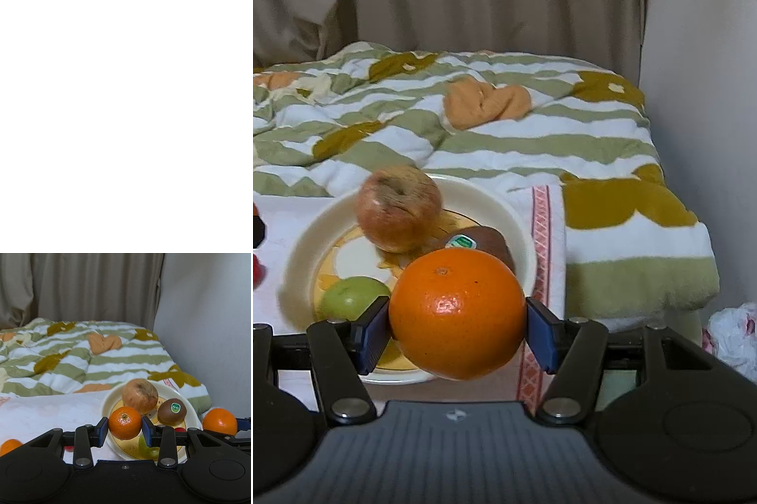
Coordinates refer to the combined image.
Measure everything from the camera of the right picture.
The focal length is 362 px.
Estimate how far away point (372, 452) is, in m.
0.05
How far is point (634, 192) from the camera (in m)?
0.46
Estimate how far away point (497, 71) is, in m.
1.04
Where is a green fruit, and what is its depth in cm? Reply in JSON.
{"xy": [353, 298], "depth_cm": 22.0}
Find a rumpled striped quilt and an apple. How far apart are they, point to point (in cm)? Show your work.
Rumpled striped quilt: pixel (498, 138), depth: about 77.8 cm
Apple: pixel (400, 213), depth: about 26.8 cm
Offset across the image: about 21.9 cm
Depth offset = 77.8 - 26.8 = 51.0 cm
Total distance = sqrt(offset across the image^2 + depth offset^2) = sqrt(21.9^2 + 51.0^2) = 55.5 cm
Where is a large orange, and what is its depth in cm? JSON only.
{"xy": [457, 314], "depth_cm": 11.3}
